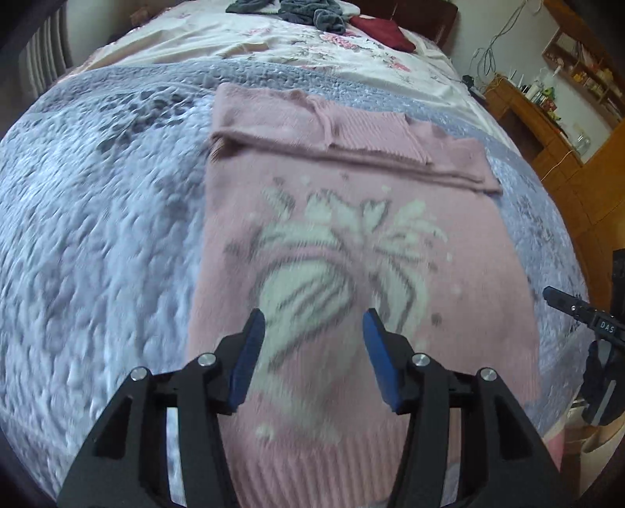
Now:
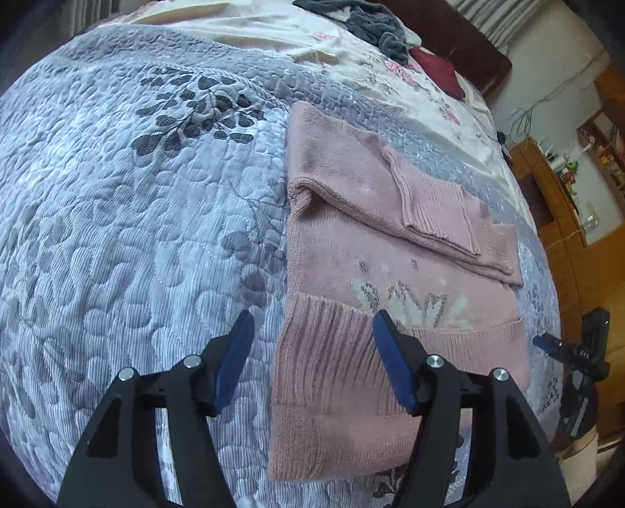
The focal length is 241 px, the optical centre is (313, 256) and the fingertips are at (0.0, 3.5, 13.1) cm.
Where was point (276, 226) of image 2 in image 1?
[200, 168]
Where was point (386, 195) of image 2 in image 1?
[308, 129]
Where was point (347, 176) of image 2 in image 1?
[265, 123]
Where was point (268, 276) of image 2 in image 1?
[191, 200]
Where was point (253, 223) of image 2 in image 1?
[178, 168]
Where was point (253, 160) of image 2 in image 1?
[184, 133]
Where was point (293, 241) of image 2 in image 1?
[209, 173]
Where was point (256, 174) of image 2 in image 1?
[184, 141]
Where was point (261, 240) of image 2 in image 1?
[185, 178]
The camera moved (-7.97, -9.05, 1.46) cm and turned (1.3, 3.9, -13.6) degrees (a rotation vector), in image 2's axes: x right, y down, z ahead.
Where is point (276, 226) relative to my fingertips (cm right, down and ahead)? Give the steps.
Same point in image 1: (200, 168)
Lens distortion: too large to triangulate
Depth by eye ≈ 19.9 cm
Right of the camera = (x - centre x) × depth / focal length = (276 - 313) × 19.9 / 241 = -3.1 cm
Down from the camera = (y - centre y) × depth / focal length = (226 - 256) × 19.9 / 241 = -2.5 cm
From the fingertips = (right, down, depth) - fingertips = (-3.1, -2.5, 19.9) - (0.0, 3.5, 13.1) = (-3.1, -6.0, 6.8) cm
Between the fingers? no
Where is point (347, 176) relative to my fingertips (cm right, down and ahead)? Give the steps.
Same point in image 1: (265, 123)
Lens distortion: large, but it mostly cancels out here
With the camera's turn undone = (265, 123) rotated by (-1.3, -3.9, 13.6) degrees = (281, 119)
Parallax in x = 281 - 347 = -66 px
Pixels from centre = 281 - 313 = -32 px
Depth = (focal length × move right - pixels from centre × move ahead) / parallax = (241 × (-7.97) - (-32) × 1.46) / (-66) = (-1920.77 - (-46.72)) / (-66) = -1874.05 / (-66) = 28.4 cm
Right of the camera ≈ 4.1 cm
Down from the camera ≈ -9.9 cm
From the fingertips = (right, down, depth) - fingertips = (4.1, -9.9, 28.4) - (0.0, 3.5, 13.1) = (4.1, -13.4, 15.3) cm
Between the fingers? no
